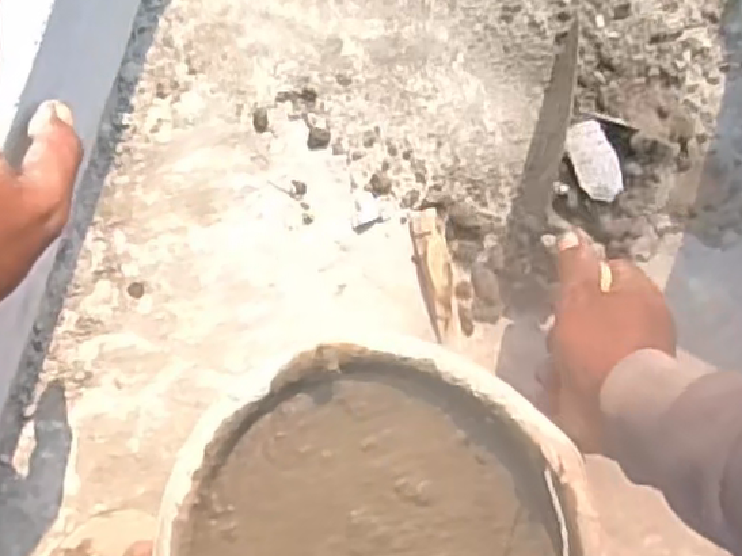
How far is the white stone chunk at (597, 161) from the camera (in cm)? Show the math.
Endpoints: (577, 122), (611, 203)
True span ≈ 6.3 cm
Apparent span = √((611 - 577)² + (203 - 122)²) = 88 px
Focal length ≈ 920 px
Distance from the camera = focal length × true span / apparent span = 920 × 6.3 / 88 = 65.9 cm
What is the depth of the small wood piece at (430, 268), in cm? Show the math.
Endpoints: (421, 209), (450, 344)
True span ≈ 10.3 cm
Apparent span = √((450 - 421)² + (344 - 209)²) = 138 px
Distance from the camera = focal length × true span / apparent span = 920 × 10.3 / 138 = 68.7 cm
